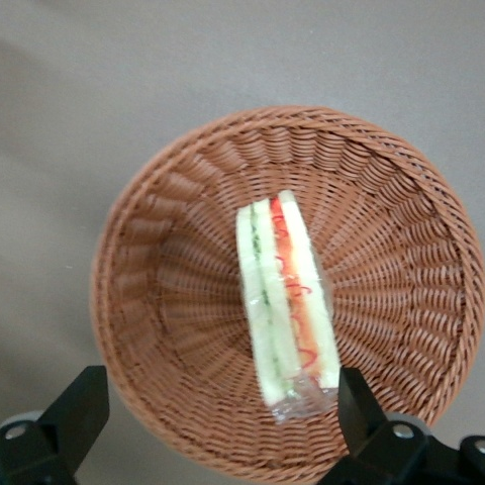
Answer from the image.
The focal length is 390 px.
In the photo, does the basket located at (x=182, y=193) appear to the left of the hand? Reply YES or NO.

YES

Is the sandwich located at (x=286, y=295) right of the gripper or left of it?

right

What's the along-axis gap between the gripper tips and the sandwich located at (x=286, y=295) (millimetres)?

about 86 mm

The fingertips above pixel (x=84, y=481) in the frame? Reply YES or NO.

YES

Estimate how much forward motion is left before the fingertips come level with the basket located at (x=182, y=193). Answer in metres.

about 0.155 m

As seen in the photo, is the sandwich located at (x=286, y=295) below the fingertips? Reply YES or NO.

NO

